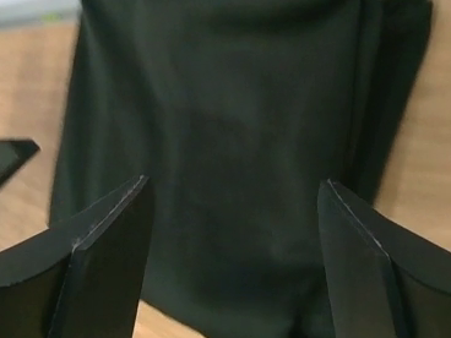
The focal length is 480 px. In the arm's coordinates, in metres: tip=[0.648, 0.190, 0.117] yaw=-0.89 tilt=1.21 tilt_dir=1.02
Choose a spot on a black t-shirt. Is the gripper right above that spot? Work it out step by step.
Black t-shirt: at (228, 116)
Going straight down, the gripper lands at: (365, 199)
Offset right in the image ~ -0.065 m
Offset up in the image ~ 0.044 m
Image right, in the arm's axes = (cos(yaw), sin(yaw)) = (cos(-0.89), sin(-0.89)) = (0.629, -0.777)
Image up, in the arm's axes = (-sin(yaw), cos(yaw)) = (0.777, 0.629)
Move = offset right * image right + offset up * image up = -0.065 * (0.629, -0.777) + 0.044 * (0.777, 0.629) = (-0.007, 0.078) m
New position = tip + move = (0.648, 0.190) + (-0.007, 0.078) = (0.641, 0.268) m
Length of the move = sqrt((-0.007)**2 + 0.078**2) = 0.078 m
Lined up (within 0.02 m)? 0.078 >= 0.02, so no
